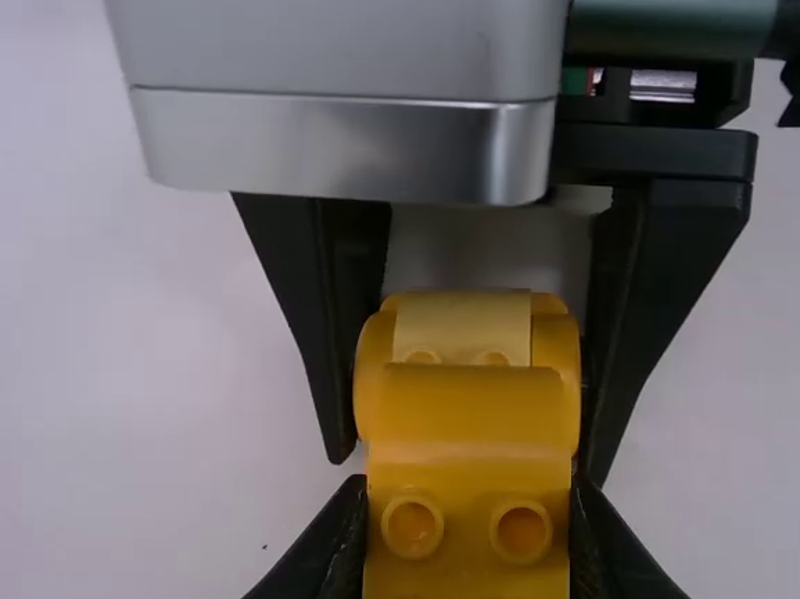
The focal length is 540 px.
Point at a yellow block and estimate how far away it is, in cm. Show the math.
Position in the image: (469, 422)
Edge pixels: (368, 465), (570, 465)
Apparent span = 570 - 368 = 202 px
Physical span ~ 3.2 cm
Distance from the camera = focal length * physical span / apparent span = 540 * 3.2 / 202 = 8.6 cm
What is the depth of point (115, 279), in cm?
18.6
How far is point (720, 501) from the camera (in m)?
0.145
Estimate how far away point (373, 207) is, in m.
0.154
